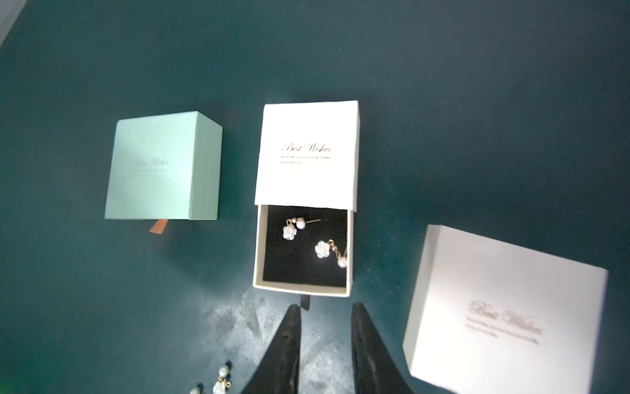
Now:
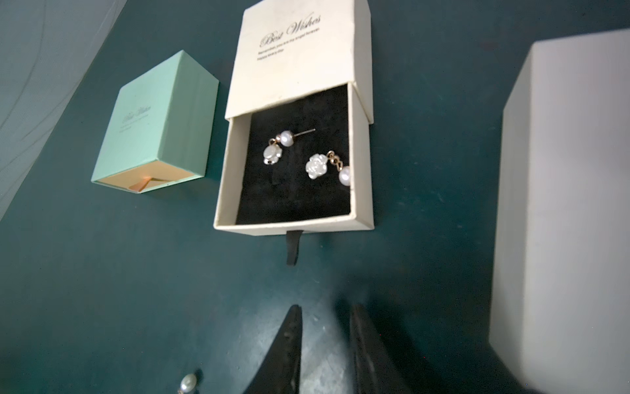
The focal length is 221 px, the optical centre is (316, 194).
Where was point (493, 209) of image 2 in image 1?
[413, 280]
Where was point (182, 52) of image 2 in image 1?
[197, 113]
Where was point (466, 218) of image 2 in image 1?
[400, 283]
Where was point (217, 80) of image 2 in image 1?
[220, 127]
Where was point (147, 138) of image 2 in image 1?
[172, 195]
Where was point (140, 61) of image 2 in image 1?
[106, 53]
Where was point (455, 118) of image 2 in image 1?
[403, 221]
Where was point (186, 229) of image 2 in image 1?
[204, 261]
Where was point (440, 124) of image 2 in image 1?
[395, 223]
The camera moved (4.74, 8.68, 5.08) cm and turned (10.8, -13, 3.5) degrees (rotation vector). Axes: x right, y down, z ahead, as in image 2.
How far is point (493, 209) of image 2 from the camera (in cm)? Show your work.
Same point in image 1: (413, 280)
Lens distortion: small
Without the rotation = (413, 280) rotated by (-10.8, 13, -3.5) degrees = (505, 341)
Disparity in y = 341 - 209 = 132 px
Pixels from centre = 341 - 194 = 147 px
Depth = (focal length · move down - pixels from centre · move ahead) / disparity = (221 · 8.68 - 147 · 5.08) / 132 = (1918.28 - 746.76) / 132 = 1171.52 / 132 = 8.9 cm
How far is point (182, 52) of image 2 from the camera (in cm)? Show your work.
Same point in image 1: (197, 113)
Lens distortion: small, but non-square pixels can throw off triangulation
Estimated depth ≈ 18.4 cm
